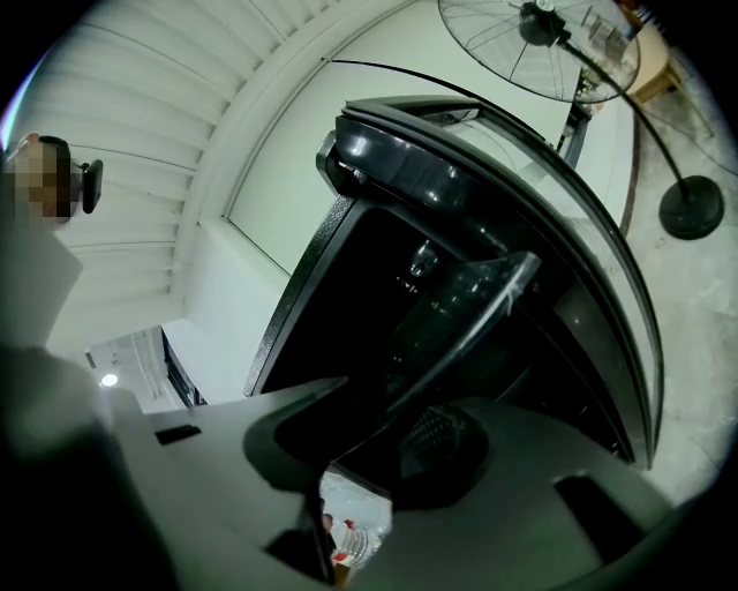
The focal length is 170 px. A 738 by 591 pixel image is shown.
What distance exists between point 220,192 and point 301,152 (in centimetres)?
84.2

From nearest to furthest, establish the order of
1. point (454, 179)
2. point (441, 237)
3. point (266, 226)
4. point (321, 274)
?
1. point (454, 179)
2. point (441, 237)
3. point (321, 274)
4. point (266, 226)

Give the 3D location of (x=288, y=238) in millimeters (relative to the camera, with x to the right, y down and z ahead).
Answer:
(-552, -369, 1121)

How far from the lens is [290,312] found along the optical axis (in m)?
0.182

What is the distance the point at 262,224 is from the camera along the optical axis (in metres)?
1.176

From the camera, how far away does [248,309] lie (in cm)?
106.9

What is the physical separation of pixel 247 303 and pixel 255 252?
0.387 metres

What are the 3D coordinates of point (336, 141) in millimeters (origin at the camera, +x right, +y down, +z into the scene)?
(-23, -109, 102)

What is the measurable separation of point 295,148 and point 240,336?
1.486 m

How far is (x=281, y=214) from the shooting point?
111.0 centimetres

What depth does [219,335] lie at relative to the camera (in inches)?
49.32

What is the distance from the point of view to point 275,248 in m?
1.171

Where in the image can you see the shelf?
[473,311]

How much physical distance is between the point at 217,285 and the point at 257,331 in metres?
0.579

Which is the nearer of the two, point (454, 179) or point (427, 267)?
point (454, 179)

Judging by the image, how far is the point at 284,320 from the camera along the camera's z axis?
0.185m

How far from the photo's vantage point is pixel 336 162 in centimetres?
12.1

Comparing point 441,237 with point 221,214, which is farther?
point 221,214
